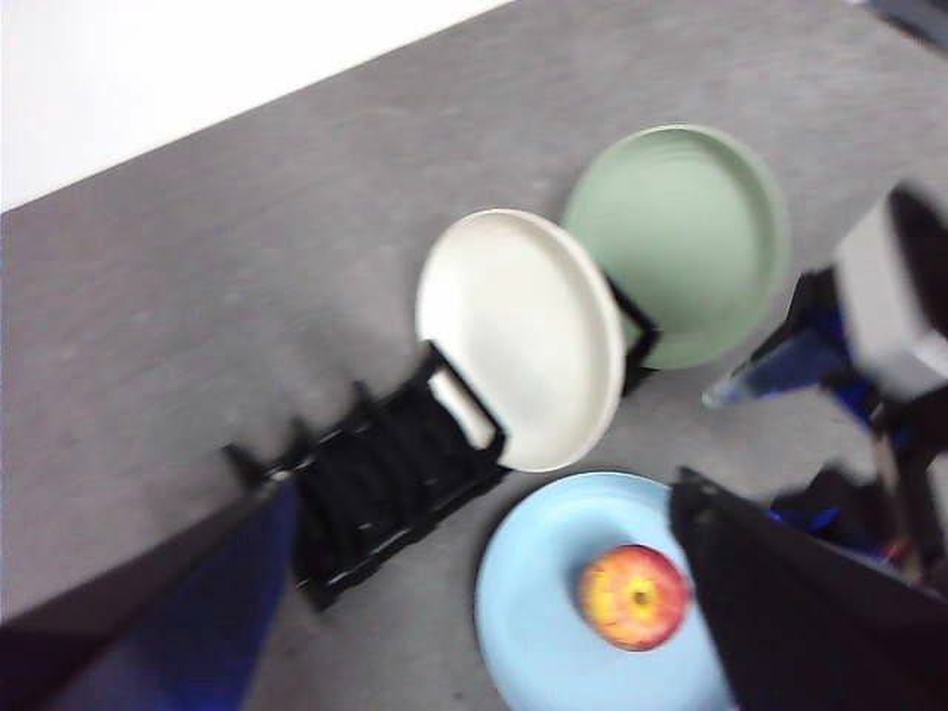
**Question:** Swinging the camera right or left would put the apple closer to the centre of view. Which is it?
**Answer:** right

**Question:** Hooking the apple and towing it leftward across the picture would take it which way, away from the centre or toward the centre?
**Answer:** toward the centre

